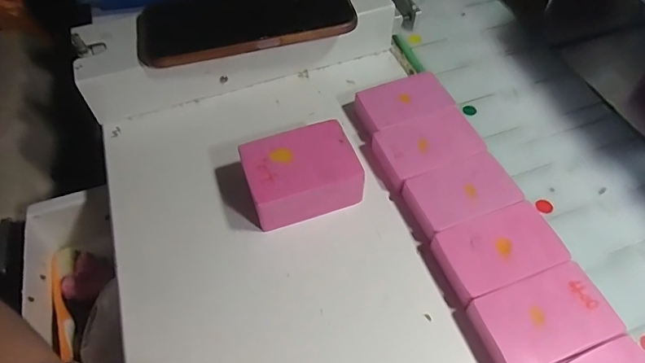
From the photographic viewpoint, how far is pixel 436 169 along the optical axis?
0.306m

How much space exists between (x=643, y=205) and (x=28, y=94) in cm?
60.0

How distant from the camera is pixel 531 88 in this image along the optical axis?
1.203 feet

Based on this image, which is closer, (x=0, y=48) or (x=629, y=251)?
(x=629, y=251)

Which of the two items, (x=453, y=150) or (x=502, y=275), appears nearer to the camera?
(x=502, y=275)

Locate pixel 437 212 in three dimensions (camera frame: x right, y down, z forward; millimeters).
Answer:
(73, 19, 287)

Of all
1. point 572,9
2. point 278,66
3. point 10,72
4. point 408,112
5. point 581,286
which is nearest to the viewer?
point 581,286

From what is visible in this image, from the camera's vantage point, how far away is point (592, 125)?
0.341 metres

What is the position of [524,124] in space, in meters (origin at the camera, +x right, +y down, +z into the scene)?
(0.154, -0.044, 0.345)

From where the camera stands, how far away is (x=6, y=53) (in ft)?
1.727

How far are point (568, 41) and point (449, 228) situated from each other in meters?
0.254

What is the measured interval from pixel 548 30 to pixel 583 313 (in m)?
0.270

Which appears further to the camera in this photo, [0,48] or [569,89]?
[0,48]

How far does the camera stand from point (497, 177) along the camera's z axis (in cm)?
30.4

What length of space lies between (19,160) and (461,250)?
411 millimetres

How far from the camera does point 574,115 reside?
348 mm

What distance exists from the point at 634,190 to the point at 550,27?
0.178 meters

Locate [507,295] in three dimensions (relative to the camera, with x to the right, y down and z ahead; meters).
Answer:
(0.104, 0.064, 0.254)

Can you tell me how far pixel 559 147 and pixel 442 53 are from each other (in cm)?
12.6

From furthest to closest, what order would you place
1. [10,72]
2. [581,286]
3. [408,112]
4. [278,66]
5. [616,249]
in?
[10,72] > [278,66] > [408,112] > [616,249] > [581,286]

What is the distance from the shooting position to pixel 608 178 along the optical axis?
31.1cm

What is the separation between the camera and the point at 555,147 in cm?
33.0

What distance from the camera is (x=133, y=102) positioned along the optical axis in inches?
13.90
